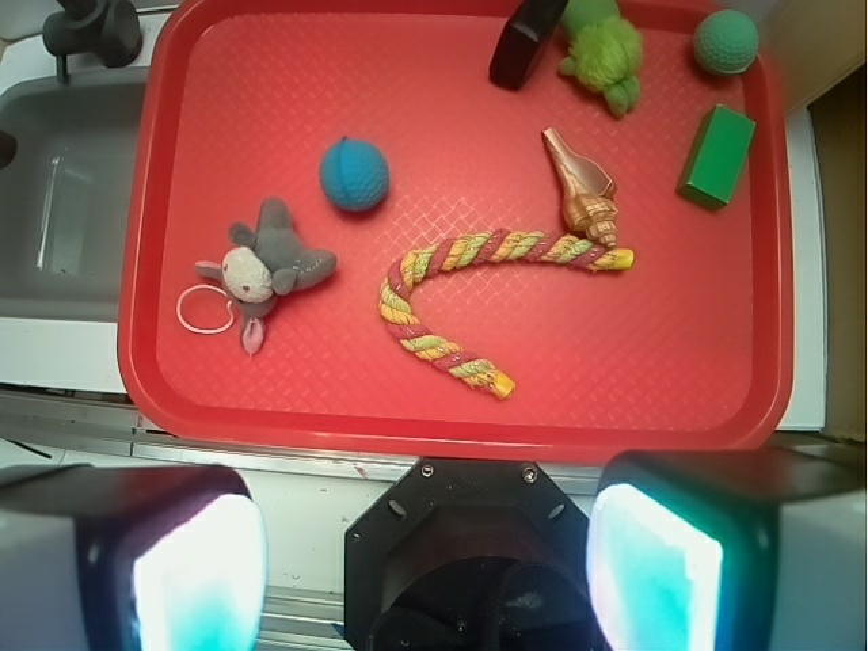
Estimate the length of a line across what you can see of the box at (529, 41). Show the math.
Actual span ~ 2.6 cm
Opposite edges: (504, 29), (544, 49)
Apparent span = sqrt((544 - 504)**2 + (49 - 29)**2) = 45 px
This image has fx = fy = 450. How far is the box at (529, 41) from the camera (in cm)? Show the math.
Distance = focal length * actual span / apparent span = 450 * 2.6 / 45 = 26.0 cm
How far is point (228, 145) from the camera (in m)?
0.283
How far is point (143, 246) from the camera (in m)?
0.271
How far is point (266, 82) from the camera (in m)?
0.285
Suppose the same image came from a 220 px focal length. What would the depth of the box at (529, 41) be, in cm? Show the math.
Distance = focal length * actual span / apparent span = 220 * 2.6 / 45 = 12.7 cm
